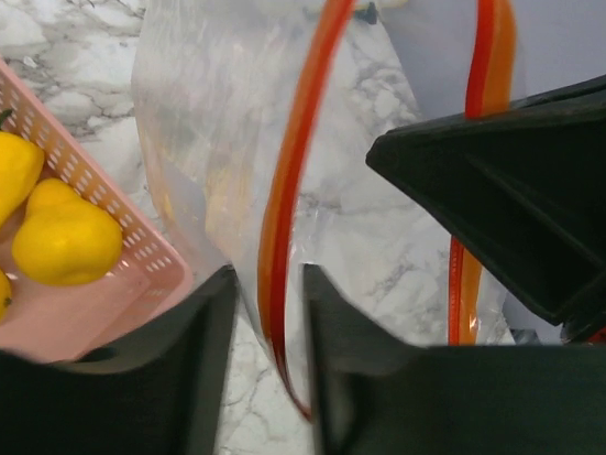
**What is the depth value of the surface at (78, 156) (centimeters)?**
31.0

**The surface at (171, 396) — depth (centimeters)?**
6.3

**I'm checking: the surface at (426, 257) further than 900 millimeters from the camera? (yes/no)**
No

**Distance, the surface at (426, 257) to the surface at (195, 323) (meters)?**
0.572

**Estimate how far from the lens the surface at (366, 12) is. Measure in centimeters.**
62.4

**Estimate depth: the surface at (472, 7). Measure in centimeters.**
61.7

